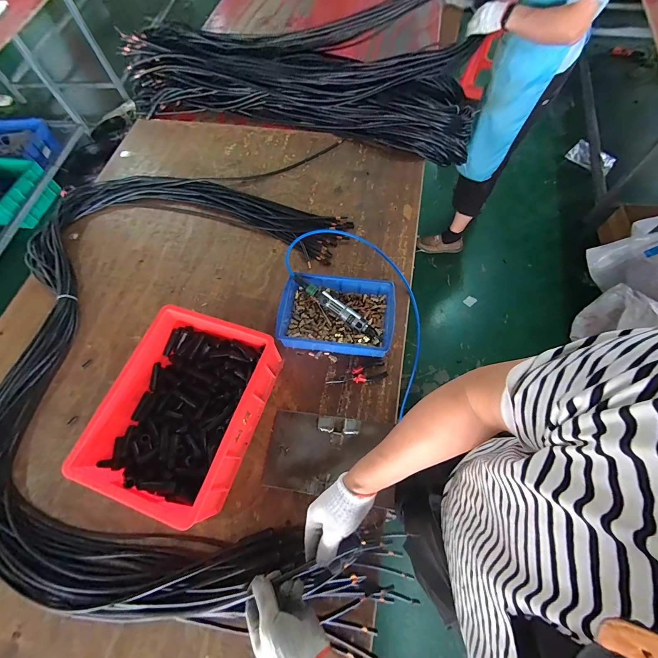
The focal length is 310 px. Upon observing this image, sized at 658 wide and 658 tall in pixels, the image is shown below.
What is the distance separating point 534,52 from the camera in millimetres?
1020

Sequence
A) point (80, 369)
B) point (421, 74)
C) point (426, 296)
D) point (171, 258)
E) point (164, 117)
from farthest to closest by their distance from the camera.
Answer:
1. point (426, 296)
2. point (164, 117)
3. point (421, 74)
4. point (171, 258)
5. point (80, 369)

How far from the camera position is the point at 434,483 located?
68.0 centimetres

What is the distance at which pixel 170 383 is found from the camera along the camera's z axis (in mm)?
784

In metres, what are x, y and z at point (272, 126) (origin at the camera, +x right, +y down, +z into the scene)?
(-0.226, -0.813, 1.231)

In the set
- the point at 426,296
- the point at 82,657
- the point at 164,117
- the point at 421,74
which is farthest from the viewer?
the point at 426,296

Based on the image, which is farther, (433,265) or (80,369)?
(433,265)

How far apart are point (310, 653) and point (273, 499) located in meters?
0.306

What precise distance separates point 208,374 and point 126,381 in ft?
0.606

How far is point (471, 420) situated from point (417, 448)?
0.290 feet

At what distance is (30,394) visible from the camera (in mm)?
813

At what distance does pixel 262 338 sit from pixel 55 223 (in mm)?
888

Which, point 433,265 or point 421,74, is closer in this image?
point 421,74

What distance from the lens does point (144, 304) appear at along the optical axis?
3.025 ft

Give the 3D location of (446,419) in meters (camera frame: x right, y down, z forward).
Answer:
(0.161, 0.125, 0.421)

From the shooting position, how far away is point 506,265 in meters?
1.794

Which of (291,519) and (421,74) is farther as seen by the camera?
(421,74)

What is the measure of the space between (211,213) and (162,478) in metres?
0.821

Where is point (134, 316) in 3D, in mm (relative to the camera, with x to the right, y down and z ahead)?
(-581, -38, 913)

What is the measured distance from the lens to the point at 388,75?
3.726ft

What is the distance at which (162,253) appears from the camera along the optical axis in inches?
39.59

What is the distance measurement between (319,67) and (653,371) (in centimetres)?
145.4

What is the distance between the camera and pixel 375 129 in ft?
3.835
